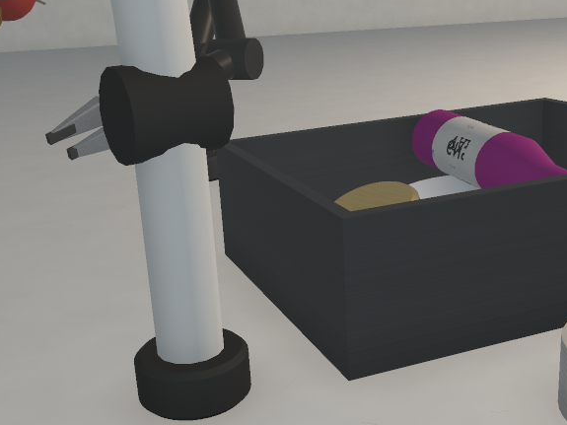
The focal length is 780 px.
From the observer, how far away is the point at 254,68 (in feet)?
3.295

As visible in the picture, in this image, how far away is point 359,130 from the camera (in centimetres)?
82.7

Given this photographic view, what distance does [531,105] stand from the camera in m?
0.898

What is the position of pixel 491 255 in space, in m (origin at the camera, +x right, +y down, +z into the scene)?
(0.150, 0.031, 0.567)

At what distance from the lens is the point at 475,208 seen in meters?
0.552

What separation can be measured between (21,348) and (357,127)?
40.2 centimetres

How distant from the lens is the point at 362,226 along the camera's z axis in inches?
20.56

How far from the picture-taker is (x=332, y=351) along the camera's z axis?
0.570 metres

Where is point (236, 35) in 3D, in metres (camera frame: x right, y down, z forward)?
(-0.061, -0.229, 1.014)

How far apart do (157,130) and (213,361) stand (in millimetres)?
159

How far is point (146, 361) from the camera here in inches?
20.51

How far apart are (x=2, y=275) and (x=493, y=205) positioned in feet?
1.651

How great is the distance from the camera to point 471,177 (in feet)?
2.414

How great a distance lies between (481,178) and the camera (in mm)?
719

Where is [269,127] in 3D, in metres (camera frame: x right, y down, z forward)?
(-0.026, -0.161, 1.490)

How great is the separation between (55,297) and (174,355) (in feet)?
0.857
